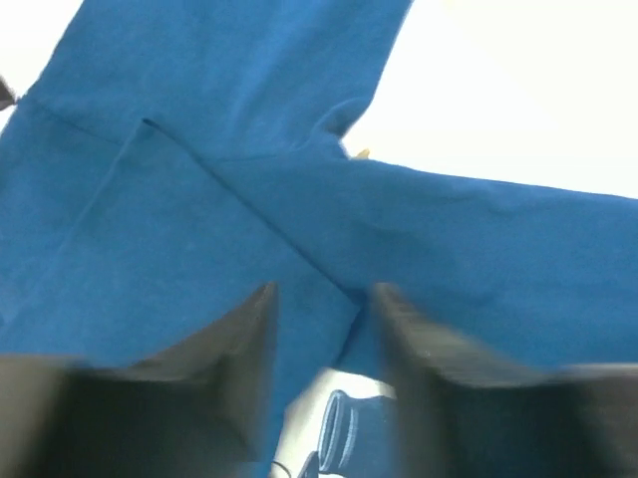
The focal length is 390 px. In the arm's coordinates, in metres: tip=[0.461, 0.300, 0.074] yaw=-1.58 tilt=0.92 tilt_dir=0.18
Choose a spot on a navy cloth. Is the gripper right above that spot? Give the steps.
Navy cloth: at (177, 174)
Where the gripper would land: (347, 282)
Error right in the image ≈ -0.096 m
Error up in the image ≈ 0.059 m
Image right, in the arm's axes = (cos(yaw), sin(yaw)) = (cos(-1.58), sin(-1.58)) = (-0.009, -1.000)
Image up, in the arm's axes = (-sin(yaw), cos(yaw)) = (1.000, -0.009)
Move = error right × image right + error up × image up = -0.096 × (-0.009, -1.000) + 0.059 × (1.000, -0.009) = (0.060, 0.095) m
Target = tip + move = (0.461, 0.300) + (0.060, 0.095) = (0.521, 0.395) m
Length of the move = √(0.060² + 0.095²) = 0.112 m
Lined up (within 0.02 m)? 0.112 ≥ 0.02, so no
